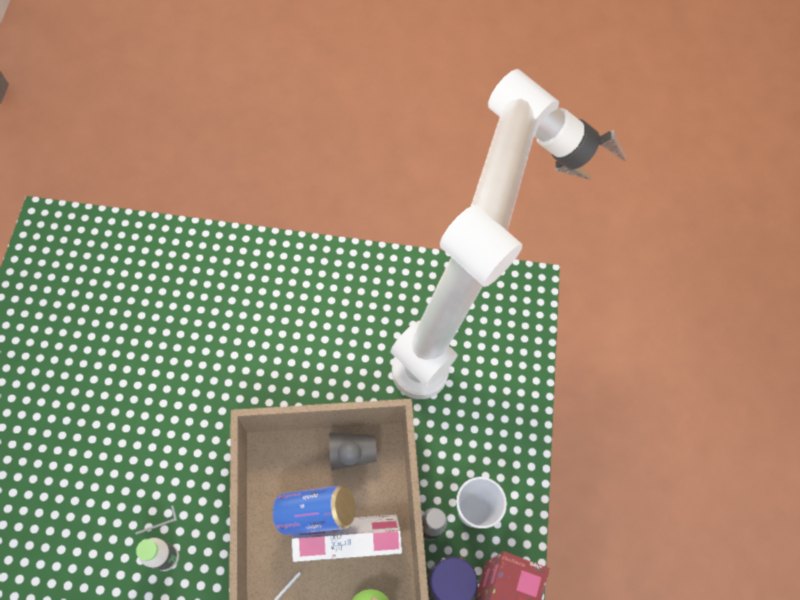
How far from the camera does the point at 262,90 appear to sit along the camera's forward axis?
8.301ft

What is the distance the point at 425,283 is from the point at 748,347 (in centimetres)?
121.1

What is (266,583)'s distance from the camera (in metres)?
1.300

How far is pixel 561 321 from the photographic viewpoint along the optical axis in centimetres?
226.1

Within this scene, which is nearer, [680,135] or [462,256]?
[462,256]

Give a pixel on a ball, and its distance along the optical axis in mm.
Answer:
(349, 453), 1292 mm

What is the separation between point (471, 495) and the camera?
4.498 feet

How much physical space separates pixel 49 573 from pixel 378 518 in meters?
0.550

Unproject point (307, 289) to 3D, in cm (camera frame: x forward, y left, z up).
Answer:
(151.4, 17.9, 2.0)

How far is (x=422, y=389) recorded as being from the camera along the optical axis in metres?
1.410

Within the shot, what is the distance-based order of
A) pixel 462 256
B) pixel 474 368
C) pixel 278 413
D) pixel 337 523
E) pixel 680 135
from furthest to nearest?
pixel 680 135 > pixel 474 368 > pixel 278 413 > pixel 337 523 > pixel 462 256

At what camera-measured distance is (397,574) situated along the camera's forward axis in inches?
51.78

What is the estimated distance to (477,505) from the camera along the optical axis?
136.5cm

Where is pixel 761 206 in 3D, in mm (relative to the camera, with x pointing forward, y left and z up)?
(2444, -1129, 292)

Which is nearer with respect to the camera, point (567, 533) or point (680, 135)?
point (567, 533)

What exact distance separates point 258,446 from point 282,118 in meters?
1.391

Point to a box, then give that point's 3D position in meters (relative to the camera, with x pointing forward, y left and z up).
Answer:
(350, 540), at (1.242, 0.079, -0.382)

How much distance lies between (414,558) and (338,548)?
0.436 ft

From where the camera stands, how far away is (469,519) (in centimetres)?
135.5
